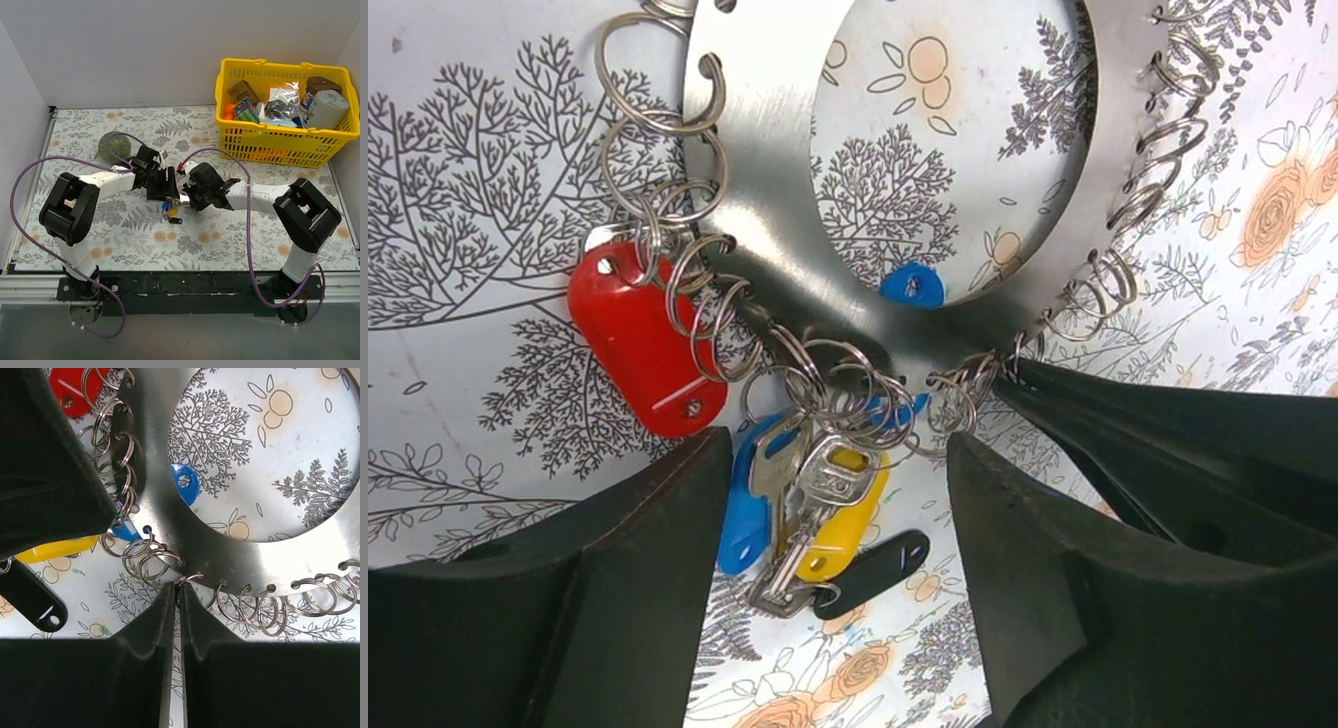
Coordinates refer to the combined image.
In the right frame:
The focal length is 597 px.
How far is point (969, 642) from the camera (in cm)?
27.1
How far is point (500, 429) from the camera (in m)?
0.122
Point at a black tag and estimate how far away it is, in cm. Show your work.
Position in the image: (875, 564)
Edge pixels: (812, 607), (927, 539)
Size in pixels = √((927 − 812)² + (607 − 539)²) = 134 px
Actual size ≈ 4.8 cm
Depth = focal length × actual size ÷ size in pixels = 597 × 4.8 ÷ 134 = 21.4 cm
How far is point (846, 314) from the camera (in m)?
0.149
